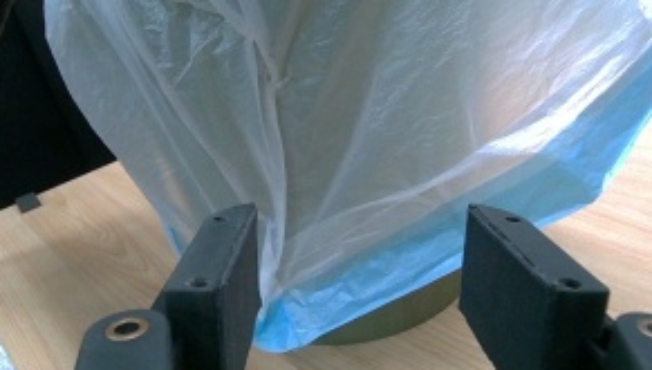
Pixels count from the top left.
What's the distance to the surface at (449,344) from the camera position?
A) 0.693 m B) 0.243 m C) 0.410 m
B
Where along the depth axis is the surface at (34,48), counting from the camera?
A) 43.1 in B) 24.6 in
A
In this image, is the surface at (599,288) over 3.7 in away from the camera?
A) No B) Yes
A
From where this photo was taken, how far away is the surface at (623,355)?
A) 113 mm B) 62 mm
B
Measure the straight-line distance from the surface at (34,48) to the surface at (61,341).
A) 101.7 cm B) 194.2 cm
A
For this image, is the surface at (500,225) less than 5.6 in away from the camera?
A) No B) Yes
B
